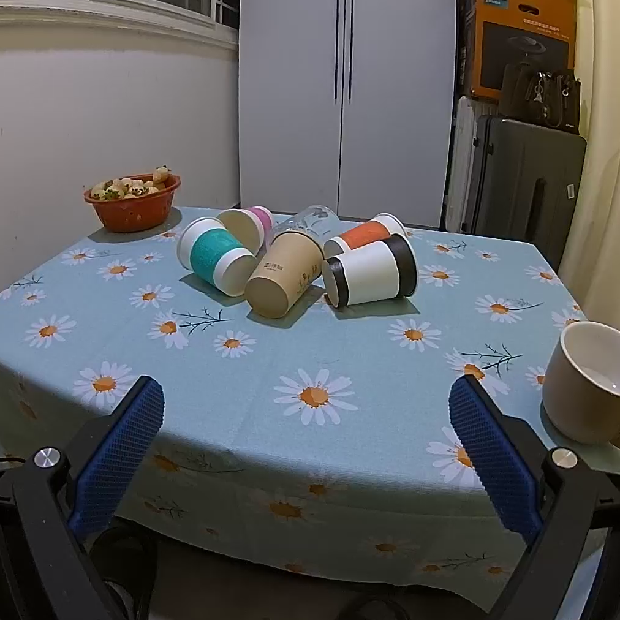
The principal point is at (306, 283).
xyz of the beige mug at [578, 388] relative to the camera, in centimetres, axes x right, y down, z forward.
(19.9, 7.8, 21.0)

